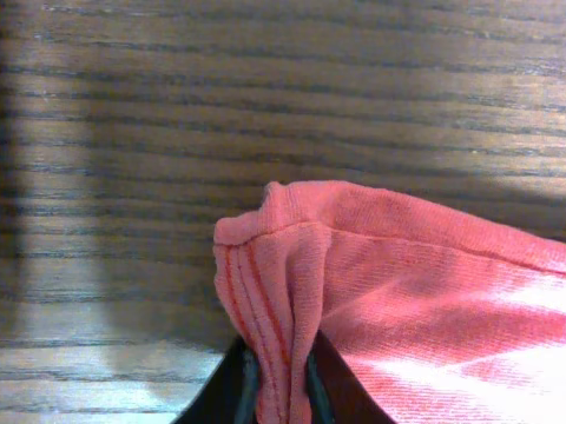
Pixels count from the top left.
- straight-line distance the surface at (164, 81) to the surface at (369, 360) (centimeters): 8
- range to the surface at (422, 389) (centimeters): 10
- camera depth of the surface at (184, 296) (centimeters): 9
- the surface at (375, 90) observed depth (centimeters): 9
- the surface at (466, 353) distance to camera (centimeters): 10
